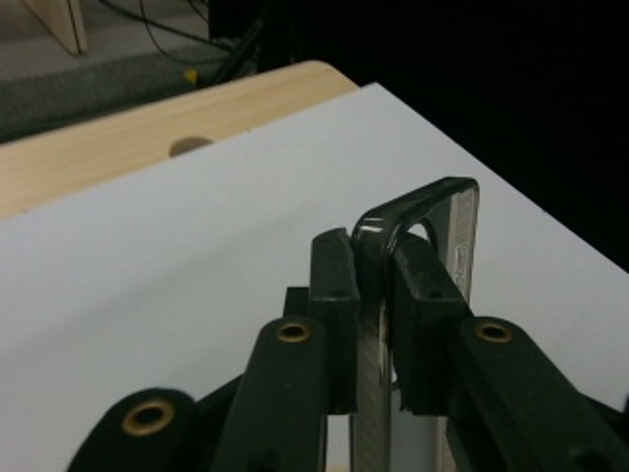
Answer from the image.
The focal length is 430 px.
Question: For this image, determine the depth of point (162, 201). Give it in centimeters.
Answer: About 35.0 cm from the camera.

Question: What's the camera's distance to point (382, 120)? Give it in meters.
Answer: 0.481 m, roughly.

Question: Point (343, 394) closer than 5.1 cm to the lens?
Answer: no

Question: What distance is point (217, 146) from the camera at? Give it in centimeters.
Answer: Approximately 40.4 cm.

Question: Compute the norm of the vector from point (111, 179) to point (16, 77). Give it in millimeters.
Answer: Around 1369 mm.

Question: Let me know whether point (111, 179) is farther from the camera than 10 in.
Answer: yes

